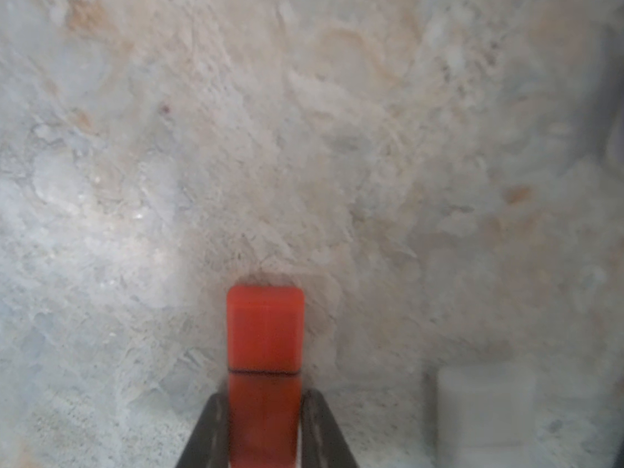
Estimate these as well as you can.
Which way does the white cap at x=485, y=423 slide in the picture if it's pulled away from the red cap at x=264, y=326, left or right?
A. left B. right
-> B.
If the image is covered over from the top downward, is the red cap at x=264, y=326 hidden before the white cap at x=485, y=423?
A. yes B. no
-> A.
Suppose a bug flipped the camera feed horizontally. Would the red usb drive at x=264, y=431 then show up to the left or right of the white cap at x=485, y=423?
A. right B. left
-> A.
